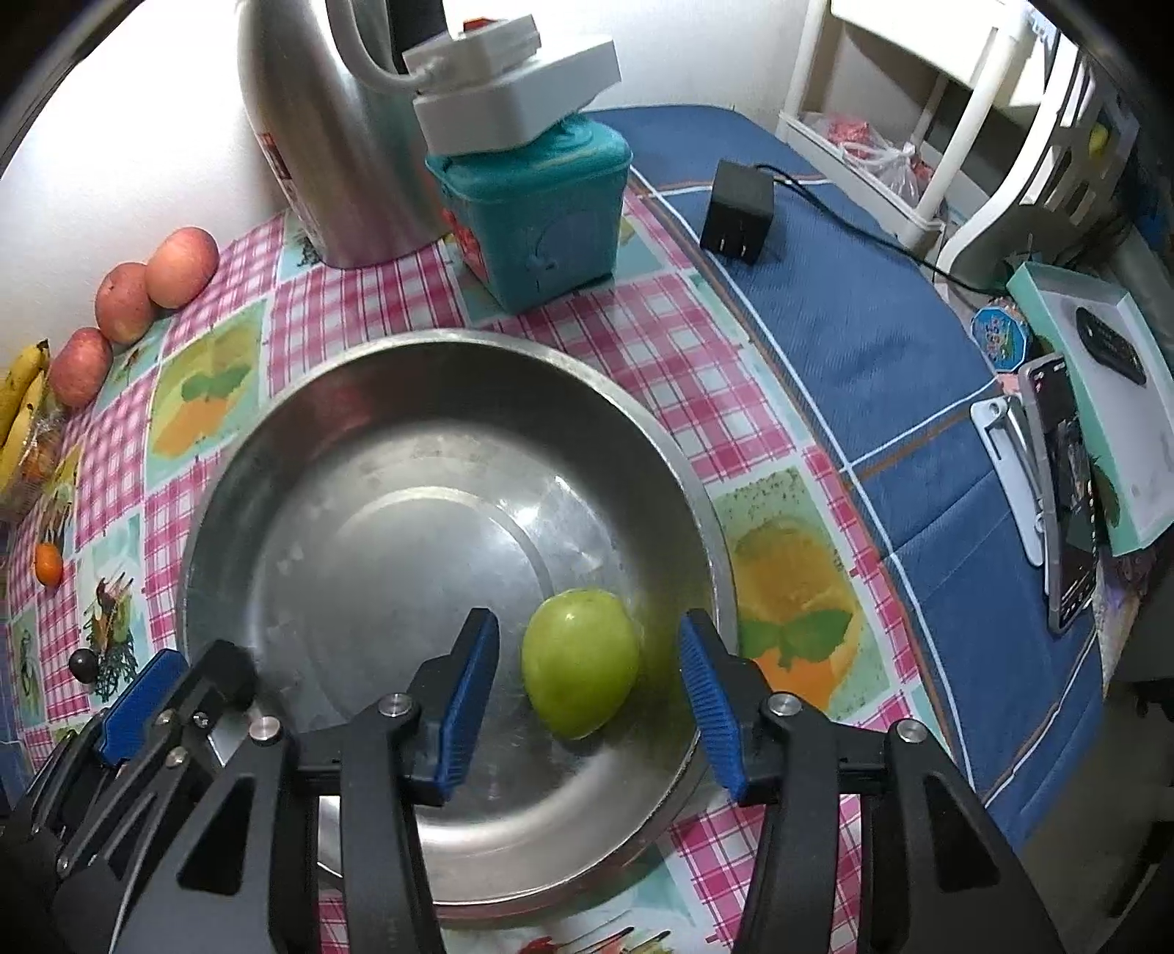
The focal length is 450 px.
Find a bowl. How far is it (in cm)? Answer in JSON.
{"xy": [434, 475], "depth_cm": 19.1}
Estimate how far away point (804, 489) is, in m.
0.188
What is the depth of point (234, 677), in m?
0.113
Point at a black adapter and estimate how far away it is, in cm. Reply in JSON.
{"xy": [739, 216], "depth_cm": 20.5}
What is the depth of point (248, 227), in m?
0.269
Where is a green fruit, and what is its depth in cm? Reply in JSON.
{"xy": [580, 647], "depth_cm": 13.4}
